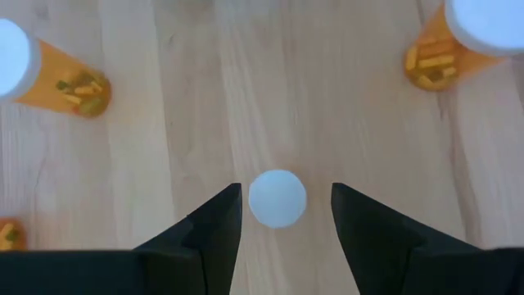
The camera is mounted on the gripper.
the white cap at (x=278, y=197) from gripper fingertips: 1.3 cm
